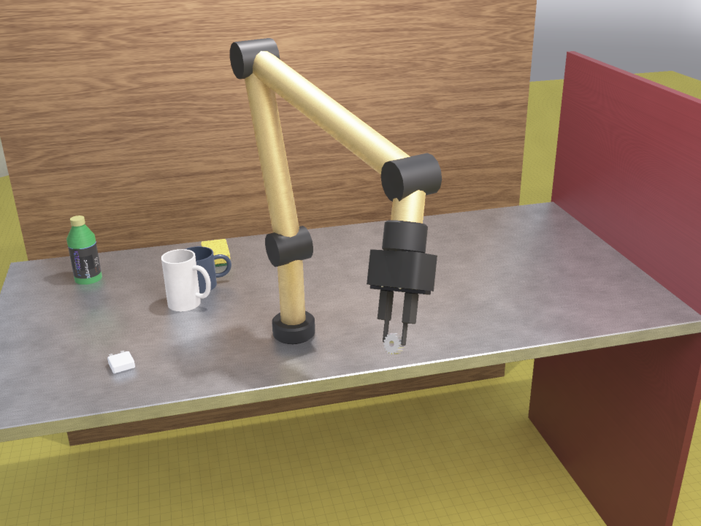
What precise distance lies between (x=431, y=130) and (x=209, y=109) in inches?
24.98

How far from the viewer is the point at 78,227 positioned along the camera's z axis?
1696mm

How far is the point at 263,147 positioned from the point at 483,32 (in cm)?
100.7

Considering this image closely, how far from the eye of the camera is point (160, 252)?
1.885 meters

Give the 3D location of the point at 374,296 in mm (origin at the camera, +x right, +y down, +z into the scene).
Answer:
(51, 72, 1668)

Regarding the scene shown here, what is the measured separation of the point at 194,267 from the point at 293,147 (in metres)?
0.664

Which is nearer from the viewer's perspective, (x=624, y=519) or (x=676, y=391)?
(x=676, y=391)

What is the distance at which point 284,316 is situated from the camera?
1494mm

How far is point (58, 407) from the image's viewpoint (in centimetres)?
133.1

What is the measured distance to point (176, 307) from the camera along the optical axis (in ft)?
5.316

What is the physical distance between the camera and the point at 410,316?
115.1 centimetres

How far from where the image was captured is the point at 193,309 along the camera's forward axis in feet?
5.346

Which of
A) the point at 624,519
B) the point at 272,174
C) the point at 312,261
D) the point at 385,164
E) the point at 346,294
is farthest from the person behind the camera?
the point at 624,519

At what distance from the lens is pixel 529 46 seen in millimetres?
2184

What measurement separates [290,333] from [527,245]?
0.706 m

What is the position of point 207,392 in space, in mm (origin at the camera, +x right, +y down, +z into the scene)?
(-254, 229, 1362)

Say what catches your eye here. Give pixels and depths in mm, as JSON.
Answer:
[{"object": "bottle", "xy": [83, 253], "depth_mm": 1706}, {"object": "charger", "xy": [120, 361], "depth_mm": 1422}]

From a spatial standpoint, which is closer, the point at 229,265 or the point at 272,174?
the point at 272,174
